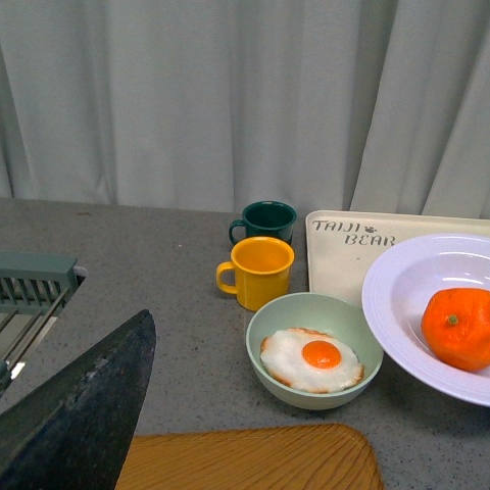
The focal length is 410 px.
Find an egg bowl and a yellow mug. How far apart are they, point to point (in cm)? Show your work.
Egg bowl: pixel (324, 313), depth: about 46.0 cm
Yellow mug: pixel (260, 262), depth: about 53.0 cm
Difference in the image plane: about 9.4 cm
Depth difference = 53.0 - 46.0 = 7.0 cm
Straight-line distance = sqrt(difference in the image plane^2 + depth difference^2) = sqrt(9.4^2 + 7.0^2) = 11.7 cm
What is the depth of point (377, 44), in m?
0.58
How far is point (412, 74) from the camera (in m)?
0.58
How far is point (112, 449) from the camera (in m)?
0.08
